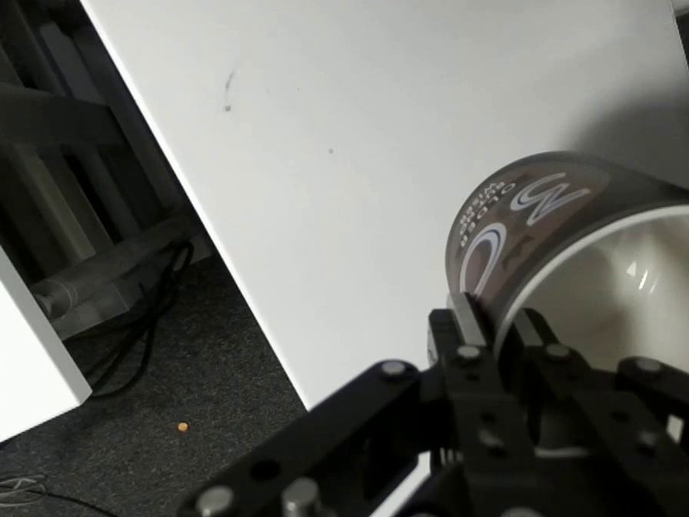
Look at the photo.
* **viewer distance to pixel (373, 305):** 0.30 m.
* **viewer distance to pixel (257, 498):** 0.08 m.
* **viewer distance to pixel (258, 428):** 1.29 m.
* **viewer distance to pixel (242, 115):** 0.27 m.
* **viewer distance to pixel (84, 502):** 1.30 m.
